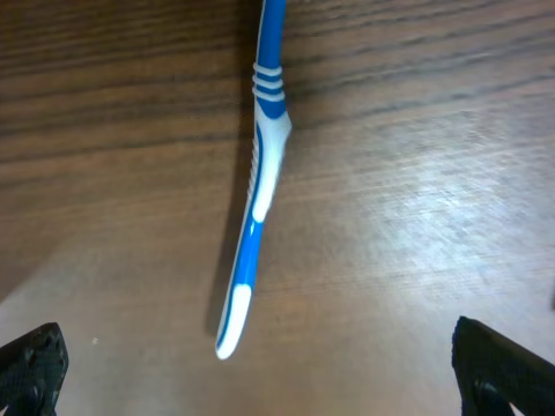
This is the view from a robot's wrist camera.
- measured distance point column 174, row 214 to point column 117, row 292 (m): 0.051
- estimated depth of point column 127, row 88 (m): 0.114
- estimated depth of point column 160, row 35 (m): 0.106
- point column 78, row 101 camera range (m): 0.115
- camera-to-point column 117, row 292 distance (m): 0.159
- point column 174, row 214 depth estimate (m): 0.139
